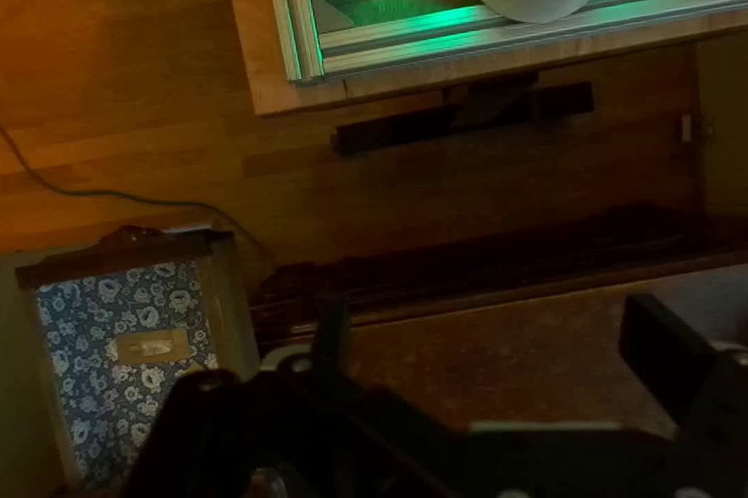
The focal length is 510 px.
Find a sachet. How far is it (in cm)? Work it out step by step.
Pixel: (152, 346)
Opposite edges: (116, 350), (189, 343)
Size in pixels = √((189 - 116)² + (350 - 343)²) = 73 px
Real size ≈ 7.5 cm
Distance = focal length · real size / size in pixels = 510 · 7.5 / 73 = 52.4 cm
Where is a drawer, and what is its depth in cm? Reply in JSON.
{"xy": [228, 308], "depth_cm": 46.1}
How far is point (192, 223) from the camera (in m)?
1.427
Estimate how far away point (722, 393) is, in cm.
9.7
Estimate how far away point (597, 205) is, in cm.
136.1
